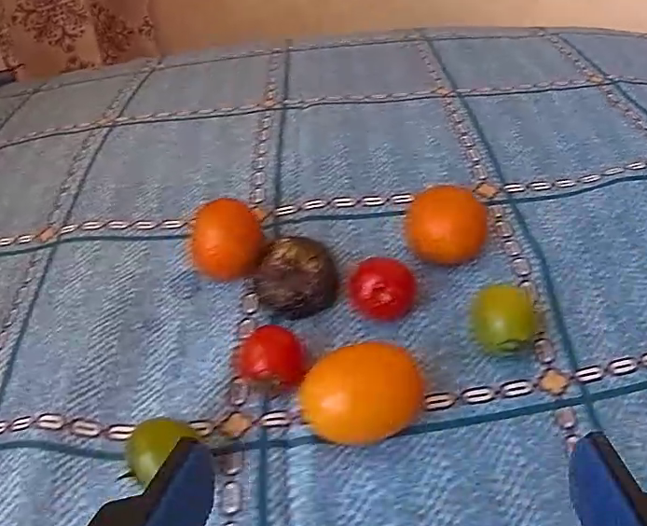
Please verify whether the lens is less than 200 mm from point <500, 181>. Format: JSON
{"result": false}

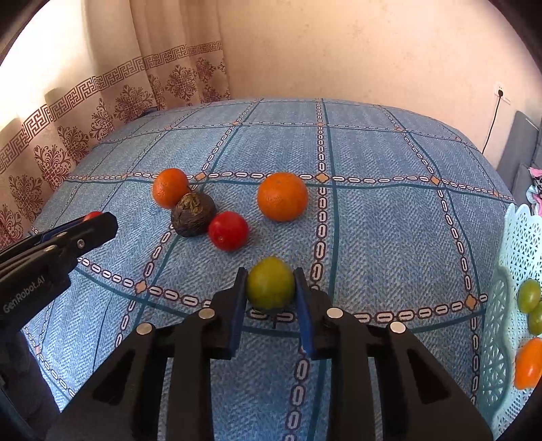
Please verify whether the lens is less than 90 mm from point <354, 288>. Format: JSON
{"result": false}

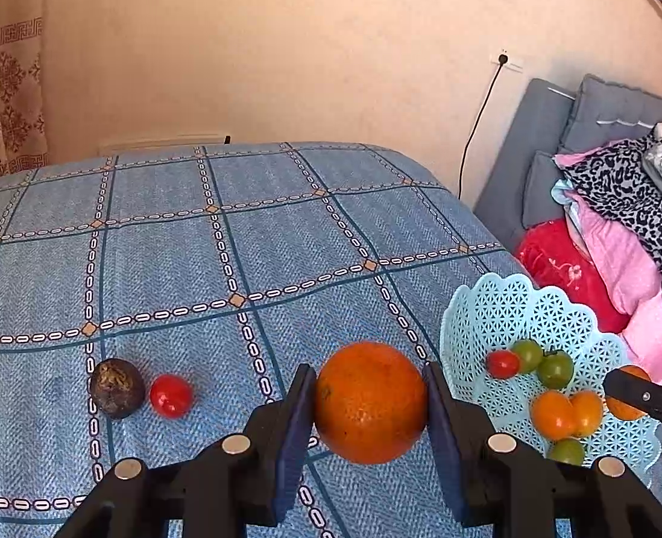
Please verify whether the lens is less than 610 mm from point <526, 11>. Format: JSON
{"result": false}

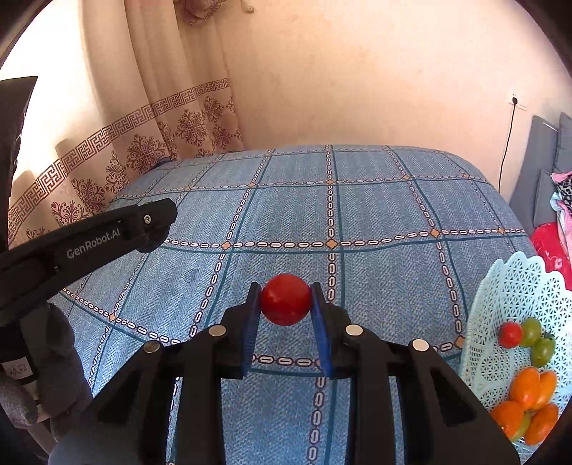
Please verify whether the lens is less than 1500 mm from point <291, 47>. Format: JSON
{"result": true}

